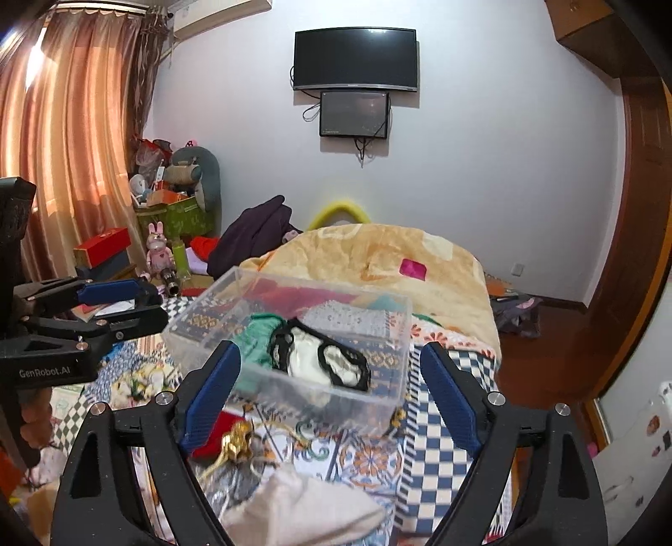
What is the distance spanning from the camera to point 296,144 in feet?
4.868

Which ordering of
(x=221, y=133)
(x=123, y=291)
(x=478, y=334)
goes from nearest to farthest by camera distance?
(x=123, y=291) → (x=478, y=334) → (x=221, y=133)

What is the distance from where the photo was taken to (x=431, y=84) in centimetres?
111.3

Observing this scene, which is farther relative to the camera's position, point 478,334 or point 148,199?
point 148,199

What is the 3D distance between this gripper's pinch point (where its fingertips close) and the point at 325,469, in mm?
152

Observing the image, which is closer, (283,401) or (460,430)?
(460,430)

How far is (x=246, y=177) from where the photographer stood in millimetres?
1657

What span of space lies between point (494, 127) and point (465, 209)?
57.9cm

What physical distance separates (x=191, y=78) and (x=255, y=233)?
1630 millimetres

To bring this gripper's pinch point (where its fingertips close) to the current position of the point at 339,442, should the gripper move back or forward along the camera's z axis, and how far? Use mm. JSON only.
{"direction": "forward", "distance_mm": 89}

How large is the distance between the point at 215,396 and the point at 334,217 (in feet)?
5.294

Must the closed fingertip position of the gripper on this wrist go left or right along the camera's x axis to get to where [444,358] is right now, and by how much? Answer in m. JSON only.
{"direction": "right", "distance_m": 0.046}

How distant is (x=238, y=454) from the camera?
16.8 cm

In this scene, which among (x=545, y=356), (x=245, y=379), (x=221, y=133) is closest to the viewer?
(x=245, y=379)

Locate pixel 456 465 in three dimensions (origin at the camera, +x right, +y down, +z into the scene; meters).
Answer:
(0.125, 0.182, 0.182)

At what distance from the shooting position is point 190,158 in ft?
5.027

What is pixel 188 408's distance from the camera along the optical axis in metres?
0.066

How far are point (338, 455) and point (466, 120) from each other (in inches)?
65.49

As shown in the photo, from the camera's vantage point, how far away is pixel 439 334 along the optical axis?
1.306 ft

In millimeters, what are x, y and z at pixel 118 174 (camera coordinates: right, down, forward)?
(-1477, -730, 1263)

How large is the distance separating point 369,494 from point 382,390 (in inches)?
4.86

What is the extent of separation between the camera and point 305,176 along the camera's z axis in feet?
5.162

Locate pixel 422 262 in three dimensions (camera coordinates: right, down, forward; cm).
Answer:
(29.8, -5.1, 78.7)

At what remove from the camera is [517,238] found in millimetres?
1397

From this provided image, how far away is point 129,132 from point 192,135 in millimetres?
571

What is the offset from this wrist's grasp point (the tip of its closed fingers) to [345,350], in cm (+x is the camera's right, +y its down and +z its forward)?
(1.8, 4.5, 16.0)

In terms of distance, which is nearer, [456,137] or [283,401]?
[283,401]
